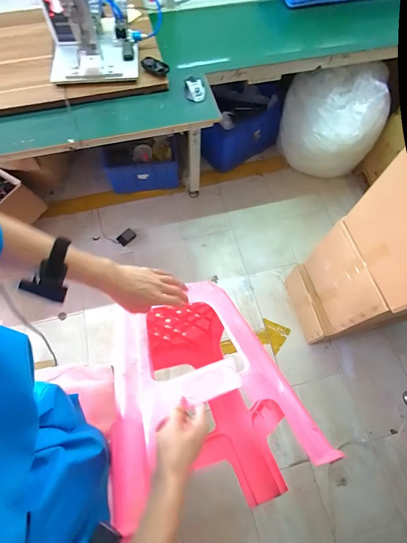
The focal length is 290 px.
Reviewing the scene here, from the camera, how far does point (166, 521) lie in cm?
32.2

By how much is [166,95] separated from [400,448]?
1797mm

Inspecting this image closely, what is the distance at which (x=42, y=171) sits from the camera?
5.466 feet

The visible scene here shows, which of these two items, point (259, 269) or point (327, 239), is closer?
point (327, 239)

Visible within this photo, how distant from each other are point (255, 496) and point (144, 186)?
1608 millimetres

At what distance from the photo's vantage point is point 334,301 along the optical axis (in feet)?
4.062

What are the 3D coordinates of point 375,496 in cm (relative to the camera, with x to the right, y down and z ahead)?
(73.4, 96.2, 125.4)

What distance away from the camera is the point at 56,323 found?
152.3cm

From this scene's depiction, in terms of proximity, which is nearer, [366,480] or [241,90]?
[366,480]

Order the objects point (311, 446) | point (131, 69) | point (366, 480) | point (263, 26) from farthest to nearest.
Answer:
point (263, 26) → point (366, 480) → point (131, 69) → point (311, 446)

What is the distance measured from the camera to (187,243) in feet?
5.699

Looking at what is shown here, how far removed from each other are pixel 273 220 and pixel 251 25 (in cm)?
95.0

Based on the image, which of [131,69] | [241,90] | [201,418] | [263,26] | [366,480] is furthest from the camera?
[241,90]

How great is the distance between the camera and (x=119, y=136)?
1.020 meters

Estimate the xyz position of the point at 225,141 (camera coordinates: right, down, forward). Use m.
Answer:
(0.133, -0.777, 1.752)

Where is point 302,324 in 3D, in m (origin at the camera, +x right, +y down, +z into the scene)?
(0.493, 0.265, 1.460)

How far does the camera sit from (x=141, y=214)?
1.879 m

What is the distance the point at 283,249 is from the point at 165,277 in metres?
1.234

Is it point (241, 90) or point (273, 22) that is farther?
point (241, 90)

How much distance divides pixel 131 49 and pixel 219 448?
140.8cm

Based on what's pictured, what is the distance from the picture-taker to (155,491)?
1.167ft

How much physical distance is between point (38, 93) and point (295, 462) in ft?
5.877

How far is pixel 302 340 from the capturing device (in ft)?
4.885
